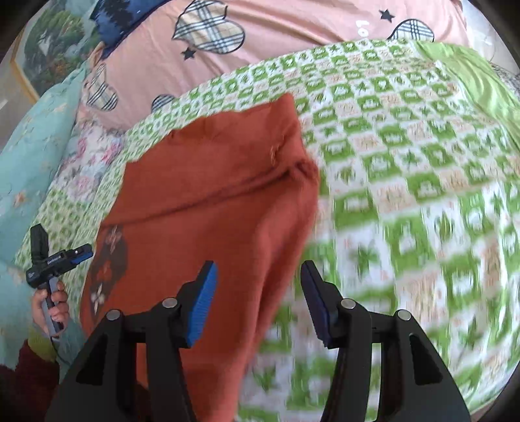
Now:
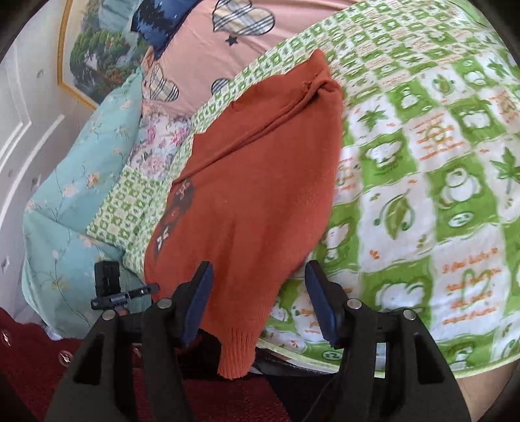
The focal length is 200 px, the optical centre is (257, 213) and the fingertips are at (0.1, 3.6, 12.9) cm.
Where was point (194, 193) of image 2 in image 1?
[128, 253]
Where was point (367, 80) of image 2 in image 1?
[355, 175]
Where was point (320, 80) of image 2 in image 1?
[295, 155]
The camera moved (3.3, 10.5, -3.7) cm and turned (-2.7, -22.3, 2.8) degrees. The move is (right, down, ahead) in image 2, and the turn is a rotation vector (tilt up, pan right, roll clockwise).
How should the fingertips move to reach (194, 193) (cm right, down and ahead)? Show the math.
In image 1: (128, 253)
Lens distortion: too large to triangulate
Depth by eye ≈ 35.5 cm
Right of the camera ≈ -11.6 cm
Down from the camera ≈ -3.7 cm
From the fingertips = (right, down, depth) - fingertips = (-11.6, -3.7, 35.5) - (0.1, 3.6, 12.9) = (-11.7, -7.3, 22.6) cm
Between the fingers? no
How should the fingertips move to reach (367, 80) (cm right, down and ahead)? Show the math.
In image 1: (355, 175)
Lens distortion: too large to triangulate
Depth by eye ≈ 17.2 cm
Right of the camera ≈ 13.1 cm
Down from the camera ≈ -15.9 cm
From the fingertips = (right, down, depth) - fingertips = (13.1, -15.9, 17.2) - (0.1, 3.6, 12.9) = (13.0, -19.5, 4.3) cm
Between the fingers? no
